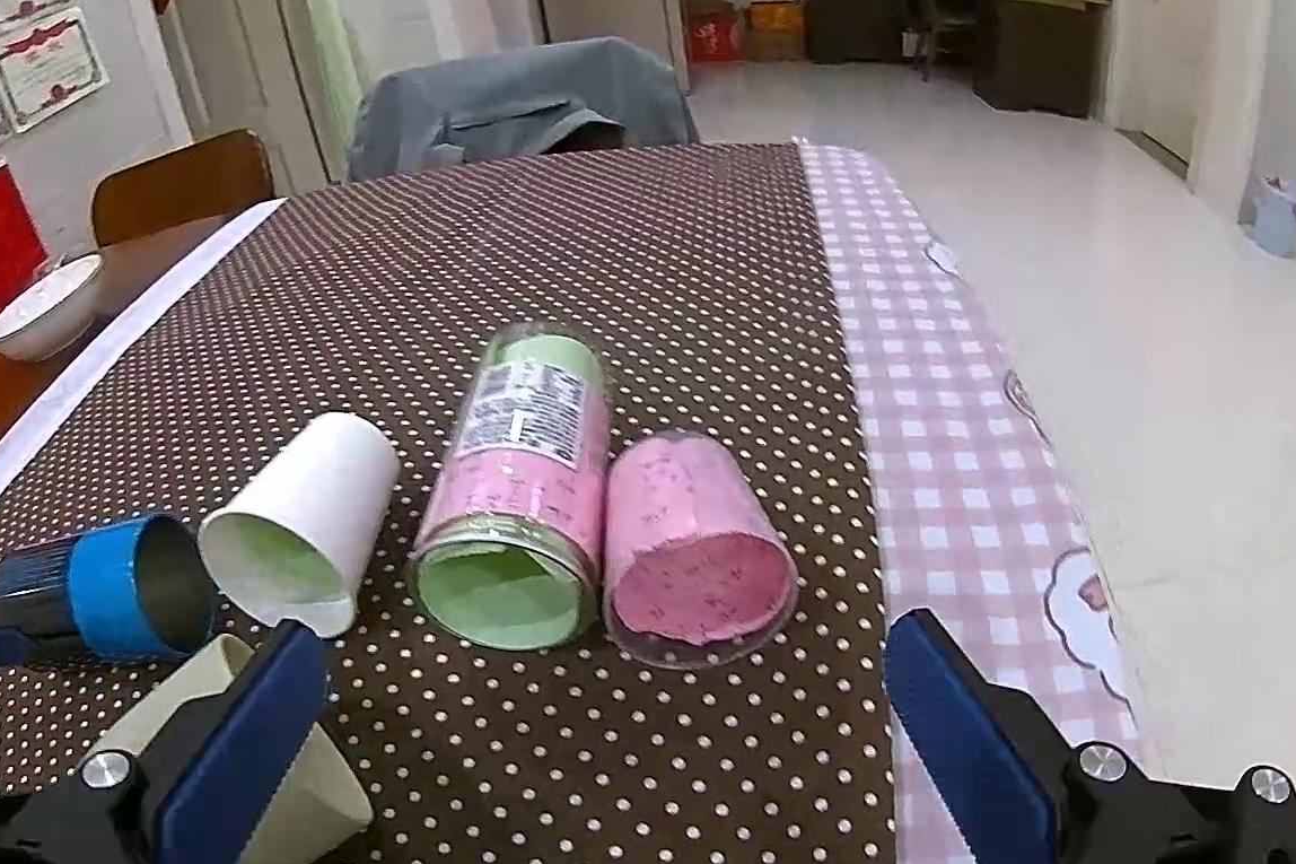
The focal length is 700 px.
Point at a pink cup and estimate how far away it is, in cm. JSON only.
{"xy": [699, 572], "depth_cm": 22.2}
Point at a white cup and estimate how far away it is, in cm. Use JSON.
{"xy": [285, 550], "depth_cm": 27.5}
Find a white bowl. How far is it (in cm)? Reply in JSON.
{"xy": [59, 306], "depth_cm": 55.6}
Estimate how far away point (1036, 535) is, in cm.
25.7
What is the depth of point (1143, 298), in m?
1.629
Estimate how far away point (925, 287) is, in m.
0.418
